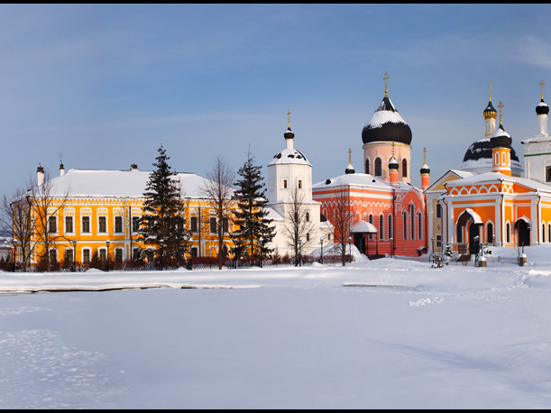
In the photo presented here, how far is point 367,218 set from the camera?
40120 millimetres

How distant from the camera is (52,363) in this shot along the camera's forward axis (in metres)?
8.76

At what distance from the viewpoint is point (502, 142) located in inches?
1563

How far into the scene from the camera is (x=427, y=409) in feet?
20.2

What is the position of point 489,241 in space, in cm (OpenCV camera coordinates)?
(978, 158, 3541)

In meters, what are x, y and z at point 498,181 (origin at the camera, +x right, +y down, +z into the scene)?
(10.13, -1.13, 35.18)

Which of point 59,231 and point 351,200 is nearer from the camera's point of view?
point 59,231

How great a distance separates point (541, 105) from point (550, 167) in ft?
10.9

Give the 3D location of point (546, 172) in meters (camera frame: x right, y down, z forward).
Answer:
(14.70, -1.83, 41.79)

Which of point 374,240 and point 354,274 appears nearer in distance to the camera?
point 354,274

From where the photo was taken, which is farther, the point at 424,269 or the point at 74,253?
the point at 74,253

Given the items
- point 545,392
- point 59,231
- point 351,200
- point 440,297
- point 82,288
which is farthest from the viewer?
point 351,200

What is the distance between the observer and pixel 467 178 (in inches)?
1436

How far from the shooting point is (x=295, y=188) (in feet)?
115

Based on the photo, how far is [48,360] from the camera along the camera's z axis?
29.5 feet

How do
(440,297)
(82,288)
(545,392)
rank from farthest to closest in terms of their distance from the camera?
1. (82,288)
2. (440,297)
3. (545,392)

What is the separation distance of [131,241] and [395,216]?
15.0 meters

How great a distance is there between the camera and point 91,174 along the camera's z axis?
1353 inches

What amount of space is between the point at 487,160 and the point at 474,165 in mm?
820

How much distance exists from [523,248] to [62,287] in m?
16.7

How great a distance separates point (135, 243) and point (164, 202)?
169 inches

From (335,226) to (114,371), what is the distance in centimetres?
3078

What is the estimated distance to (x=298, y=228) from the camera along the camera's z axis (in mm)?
31572
